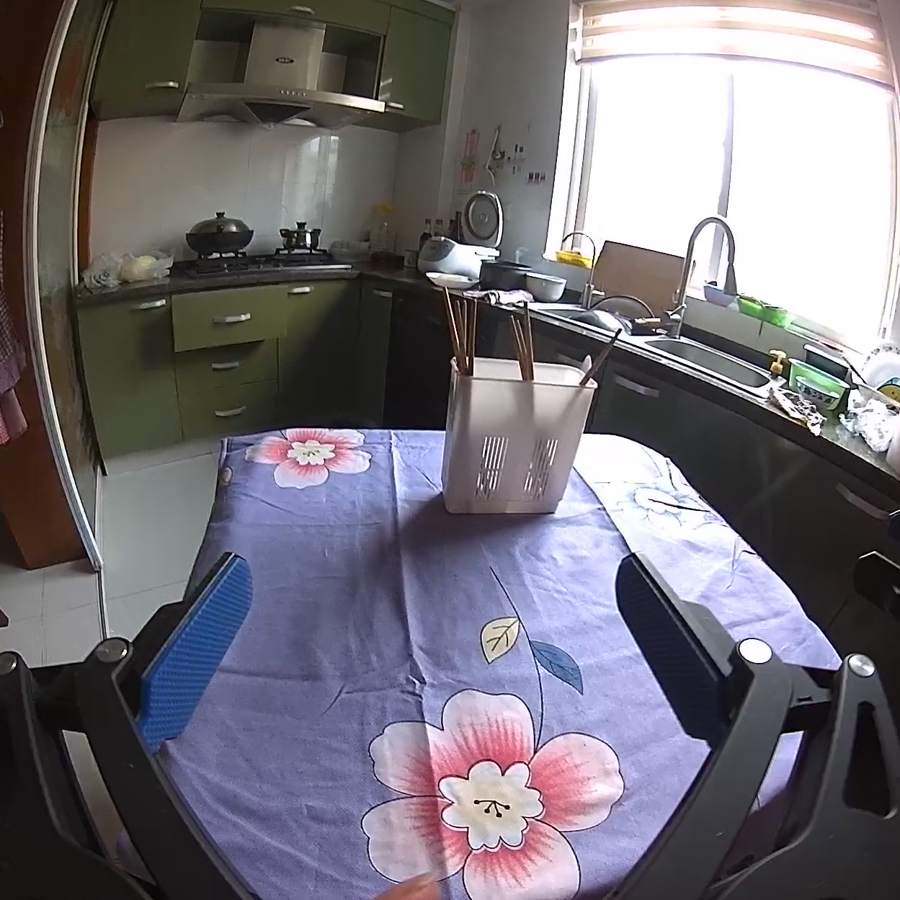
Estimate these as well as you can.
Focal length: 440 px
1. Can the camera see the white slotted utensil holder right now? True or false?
True
